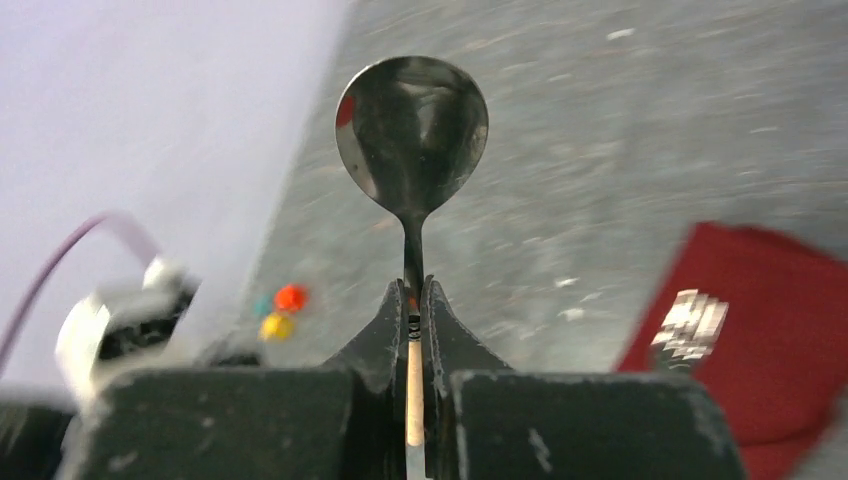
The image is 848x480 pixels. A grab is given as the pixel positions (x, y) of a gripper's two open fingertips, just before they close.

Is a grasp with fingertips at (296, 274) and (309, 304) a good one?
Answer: No

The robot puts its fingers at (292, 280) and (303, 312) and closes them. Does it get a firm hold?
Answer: Yes

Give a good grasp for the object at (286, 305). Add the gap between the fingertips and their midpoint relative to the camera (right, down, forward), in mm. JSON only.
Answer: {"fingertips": [[290, 280], [299, 319]], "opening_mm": 64, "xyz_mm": [-168, 77, 575]}

